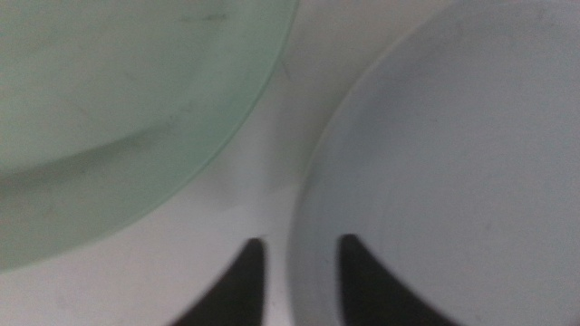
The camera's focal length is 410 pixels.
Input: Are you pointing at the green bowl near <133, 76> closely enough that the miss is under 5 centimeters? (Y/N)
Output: N
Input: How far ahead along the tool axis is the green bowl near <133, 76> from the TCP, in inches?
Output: Something like 1.1 inches.
